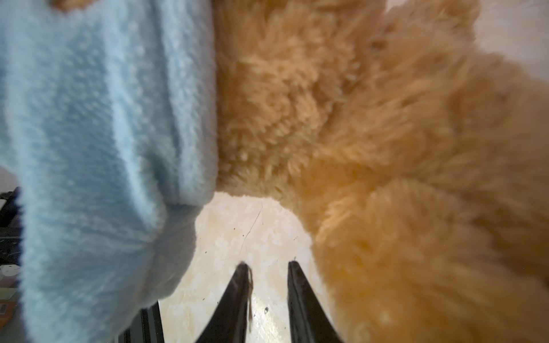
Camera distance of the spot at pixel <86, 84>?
47 millimeters.

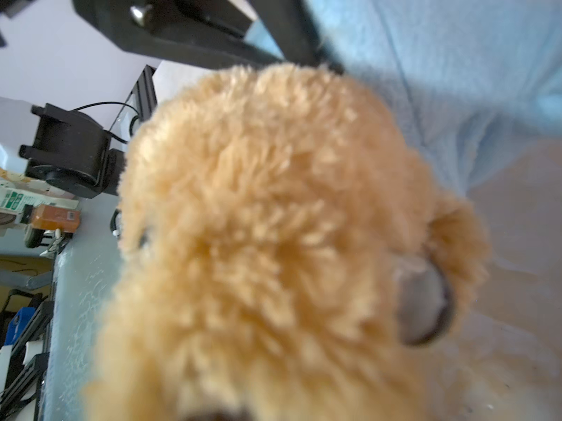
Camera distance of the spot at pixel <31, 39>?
385 millimeters.

